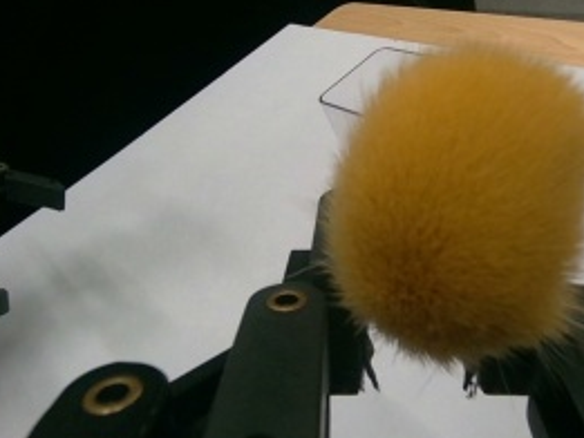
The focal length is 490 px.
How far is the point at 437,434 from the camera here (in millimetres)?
234

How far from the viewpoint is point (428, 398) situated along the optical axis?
0.25 metres

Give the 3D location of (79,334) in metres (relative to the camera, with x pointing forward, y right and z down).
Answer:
(0.404, -0.162, 0.089)

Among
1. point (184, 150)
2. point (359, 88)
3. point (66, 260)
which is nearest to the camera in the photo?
point (359, 88)

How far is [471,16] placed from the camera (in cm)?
52.7

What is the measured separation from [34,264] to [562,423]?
1.703 ft

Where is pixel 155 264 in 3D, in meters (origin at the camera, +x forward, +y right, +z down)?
(0.423, -0.111, 0.037)

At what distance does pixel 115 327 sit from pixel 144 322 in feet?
0.09

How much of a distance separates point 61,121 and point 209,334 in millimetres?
709

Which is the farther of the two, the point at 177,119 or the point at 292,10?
the point at 292,10

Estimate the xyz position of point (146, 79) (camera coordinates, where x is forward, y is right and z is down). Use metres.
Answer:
(0.975, -0.276, -0.271)

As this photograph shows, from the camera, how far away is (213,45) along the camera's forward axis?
104.4cm

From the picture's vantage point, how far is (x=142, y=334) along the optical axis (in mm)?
374

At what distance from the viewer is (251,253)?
38.3 centimetres

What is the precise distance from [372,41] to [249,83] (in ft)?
0.50

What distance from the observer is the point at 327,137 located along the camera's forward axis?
44.8 cm

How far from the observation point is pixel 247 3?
106.5 cm

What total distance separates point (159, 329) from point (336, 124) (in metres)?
0.20

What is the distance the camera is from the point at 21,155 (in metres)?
0.89

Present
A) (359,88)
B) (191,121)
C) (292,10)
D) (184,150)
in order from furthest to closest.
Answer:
(292,10), (191,121), (184,150), (359,88)

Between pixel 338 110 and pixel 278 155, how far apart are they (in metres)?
0.18

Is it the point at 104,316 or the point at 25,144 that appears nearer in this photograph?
the point at 104,316

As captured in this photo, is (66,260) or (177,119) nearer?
(66,260)
